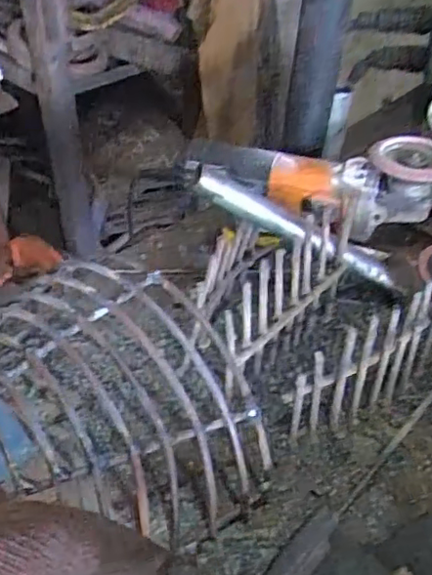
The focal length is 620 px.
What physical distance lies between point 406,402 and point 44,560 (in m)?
0.343

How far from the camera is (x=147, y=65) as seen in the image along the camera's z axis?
1.298m

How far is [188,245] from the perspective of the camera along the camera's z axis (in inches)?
24.81

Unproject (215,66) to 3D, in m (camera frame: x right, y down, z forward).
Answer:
(-0.001, -0.409, 1.165)

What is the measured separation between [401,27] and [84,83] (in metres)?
0.661

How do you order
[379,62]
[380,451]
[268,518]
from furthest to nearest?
[379,62] > [380,451] > [268,518]

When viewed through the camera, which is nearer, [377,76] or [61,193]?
[377,76]

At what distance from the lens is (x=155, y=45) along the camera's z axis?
1.307m

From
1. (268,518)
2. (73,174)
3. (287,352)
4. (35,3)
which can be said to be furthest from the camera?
(73,174)

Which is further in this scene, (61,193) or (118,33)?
(61,193)

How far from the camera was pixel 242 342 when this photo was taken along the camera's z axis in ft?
1.470

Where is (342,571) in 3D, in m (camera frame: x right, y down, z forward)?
(0.075, 0.168, 0.359)

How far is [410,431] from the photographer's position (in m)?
0.466

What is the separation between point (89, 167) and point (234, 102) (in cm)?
50.3

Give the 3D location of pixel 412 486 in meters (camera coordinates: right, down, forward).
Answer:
(0.138, 0.140, 0.431)

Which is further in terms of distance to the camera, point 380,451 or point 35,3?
point 35,3

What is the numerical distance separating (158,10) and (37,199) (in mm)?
604

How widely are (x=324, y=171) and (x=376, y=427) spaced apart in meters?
0.274

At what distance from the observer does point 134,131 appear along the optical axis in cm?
148.4

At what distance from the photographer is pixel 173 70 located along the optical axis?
1.305m

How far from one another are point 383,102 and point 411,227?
355 millimetres

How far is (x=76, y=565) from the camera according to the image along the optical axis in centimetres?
21.4

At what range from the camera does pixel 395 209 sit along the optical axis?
0.605 meters
